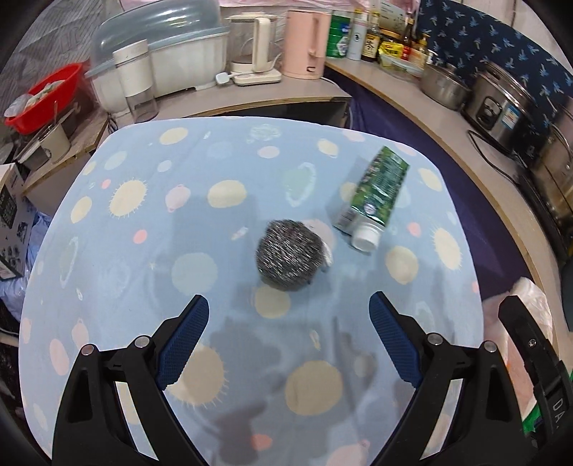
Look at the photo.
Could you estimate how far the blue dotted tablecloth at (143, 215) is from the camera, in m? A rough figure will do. 0.23 meters
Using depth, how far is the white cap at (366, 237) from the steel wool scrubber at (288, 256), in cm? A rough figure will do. 9 centimeters
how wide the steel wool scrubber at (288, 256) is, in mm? 53 millimeters
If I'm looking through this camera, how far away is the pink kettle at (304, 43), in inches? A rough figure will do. 19 inches
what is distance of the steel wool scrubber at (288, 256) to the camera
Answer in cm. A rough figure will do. 17 centimeters
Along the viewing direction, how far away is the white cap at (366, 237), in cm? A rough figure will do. 21 centimeters
